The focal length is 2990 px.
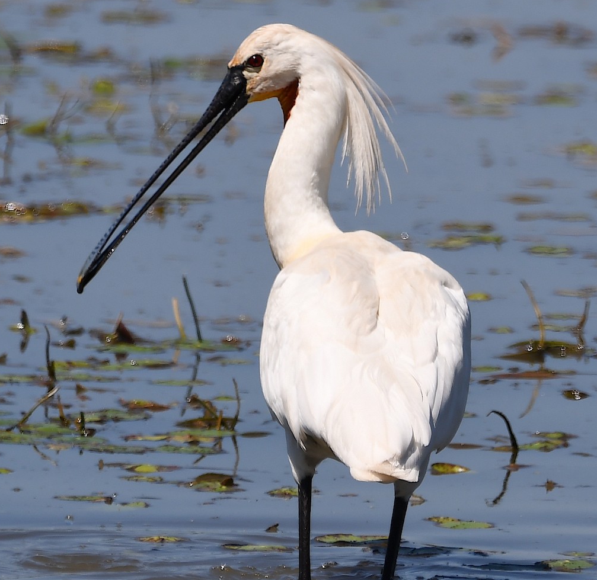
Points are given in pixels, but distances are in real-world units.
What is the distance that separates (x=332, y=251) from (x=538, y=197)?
9451mm

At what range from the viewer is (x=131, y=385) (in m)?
13.6

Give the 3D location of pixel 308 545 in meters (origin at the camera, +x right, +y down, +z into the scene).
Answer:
(0.03, 0.87, 10.19)

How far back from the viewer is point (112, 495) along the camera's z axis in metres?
11.5

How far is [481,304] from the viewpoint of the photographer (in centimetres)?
1605

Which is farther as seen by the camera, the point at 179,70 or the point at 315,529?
the point at 179,70

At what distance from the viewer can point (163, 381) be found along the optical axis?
1363cm

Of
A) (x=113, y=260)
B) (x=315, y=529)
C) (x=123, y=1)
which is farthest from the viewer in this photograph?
(x=123, y=1)

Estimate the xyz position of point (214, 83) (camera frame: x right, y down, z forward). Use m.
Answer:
(-0.71, -1.76, 25.41)

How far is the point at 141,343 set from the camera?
47.6 feet

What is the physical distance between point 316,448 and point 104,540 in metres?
1.23

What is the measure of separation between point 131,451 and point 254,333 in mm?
3065

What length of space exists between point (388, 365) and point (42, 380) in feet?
14.2

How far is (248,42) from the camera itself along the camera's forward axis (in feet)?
39.5

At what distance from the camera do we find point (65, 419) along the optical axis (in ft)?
40.9

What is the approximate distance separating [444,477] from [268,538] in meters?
1.34

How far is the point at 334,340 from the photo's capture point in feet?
31.4

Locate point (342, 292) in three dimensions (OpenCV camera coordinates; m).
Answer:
(0.15, 0.01, 9.93)

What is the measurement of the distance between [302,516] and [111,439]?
223 centimetres

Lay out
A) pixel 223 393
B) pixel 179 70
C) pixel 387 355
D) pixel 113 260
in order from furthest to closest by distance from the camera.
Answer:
pixel 179 70 > pixel 113 260 > pixel 223 393 > pixel 387 355

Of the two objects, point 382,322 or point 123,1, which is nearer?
point 382,322

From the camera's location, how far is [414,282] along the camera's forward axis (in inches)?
401

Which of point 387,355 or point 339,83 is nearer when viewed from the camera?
point 387,355
